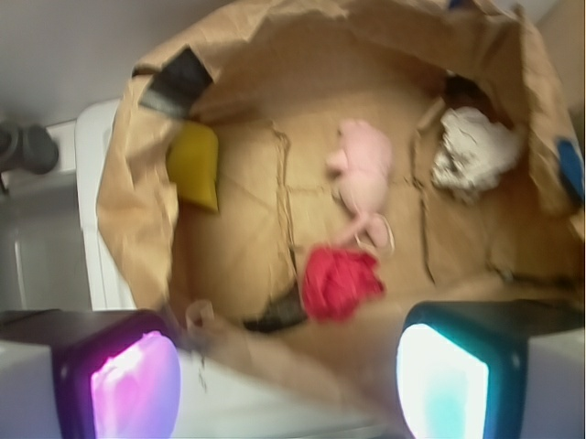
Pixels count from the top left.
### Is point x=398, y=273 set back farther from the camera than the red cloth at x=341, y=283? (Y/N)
Y

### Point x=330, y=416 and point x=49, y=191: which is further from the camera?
point x=49, y=191

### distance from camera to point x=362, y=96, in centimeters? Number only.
24.5

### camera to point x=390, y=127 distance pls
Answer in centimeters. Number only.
24.2

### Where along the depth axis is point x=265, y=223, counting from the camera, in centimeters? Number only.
23.5

